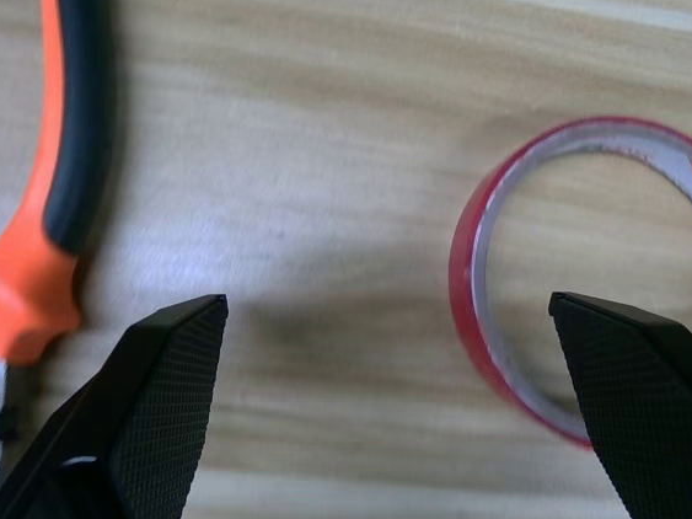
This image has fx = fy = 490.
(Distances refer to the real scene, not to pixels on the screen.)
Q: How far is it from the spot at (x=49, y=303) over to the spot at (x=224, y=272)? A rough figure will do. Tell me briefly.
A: Somewhere around 4cm.
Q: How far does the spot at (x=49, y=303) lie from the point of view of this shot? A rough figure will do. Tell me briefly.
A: Depth: 11cm.
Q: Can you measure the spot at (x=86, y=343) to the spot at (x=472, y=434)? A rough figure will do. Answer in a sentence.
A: I get 10cm.
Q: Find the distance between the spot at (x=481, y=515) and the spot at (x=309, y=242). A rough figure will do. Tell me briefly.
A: About 9cm apart.
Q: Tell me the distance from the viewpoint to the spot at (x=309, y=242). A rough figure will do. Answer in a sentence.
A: The camera is 13cm from the spot at (x=309, y=242).
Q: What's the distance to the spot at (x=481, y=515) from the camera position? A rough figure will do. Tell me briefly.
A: 13cm or so.
